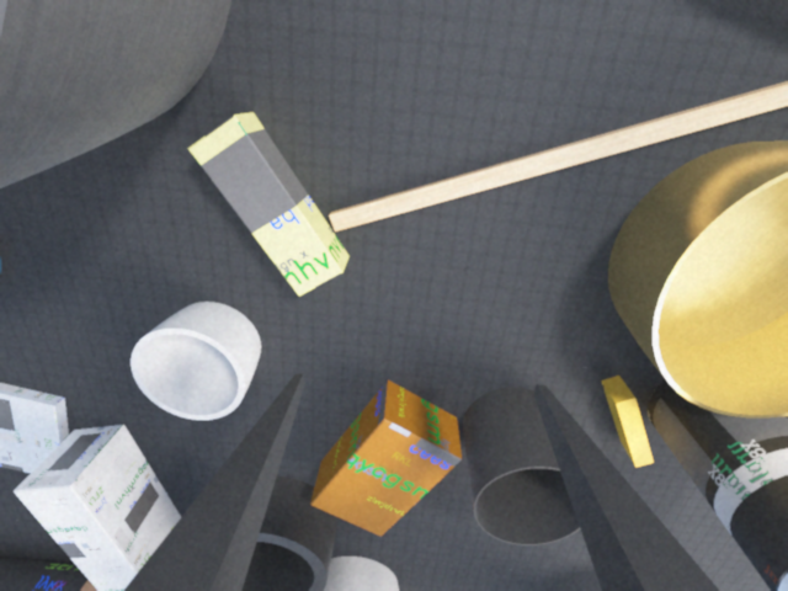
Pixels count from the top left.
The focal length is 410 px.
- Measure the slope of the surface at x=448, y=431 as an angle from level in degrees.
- 90 deg
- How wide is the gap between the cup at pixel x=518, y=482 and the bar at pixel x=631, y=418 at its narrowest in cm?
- 3.5 centimeters
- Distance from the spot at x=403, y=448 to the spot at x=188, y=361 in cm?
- 15.7 centimeters
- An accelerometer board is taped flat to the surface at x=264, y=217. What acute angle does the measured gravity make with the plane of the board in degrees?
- 90 deg
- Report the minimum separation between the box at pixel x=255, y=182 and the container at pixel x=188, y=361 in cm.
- 5.0 centimeters
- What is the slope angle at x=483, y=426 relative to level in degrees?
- 89 deg
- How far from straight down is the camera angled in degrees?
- 27 deg
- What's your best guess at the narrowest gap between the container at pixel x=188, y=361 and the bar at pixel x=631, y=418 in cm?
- 22.9 centimeters
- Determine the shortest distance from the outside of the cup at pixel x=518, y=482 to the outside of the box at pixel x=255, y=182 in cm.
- 13.6 centimeters
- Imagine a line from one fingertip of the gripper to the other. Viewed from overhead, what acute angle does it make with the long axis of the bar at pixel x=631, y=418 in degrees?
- 63 deg
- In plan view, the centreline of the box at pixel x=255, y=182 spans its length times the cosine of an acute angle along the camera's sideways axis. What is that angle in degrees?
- 60 deg
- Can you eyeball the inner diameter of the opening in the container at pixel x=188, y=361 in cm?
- 6.0 centimeters
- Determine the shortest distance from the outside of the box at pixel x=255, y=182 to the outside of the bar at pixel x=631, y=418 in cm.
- 18.9 centimeters
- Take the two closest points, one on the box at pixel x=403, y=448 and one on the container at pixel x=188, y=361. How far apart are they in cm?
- 7.9 centimeters
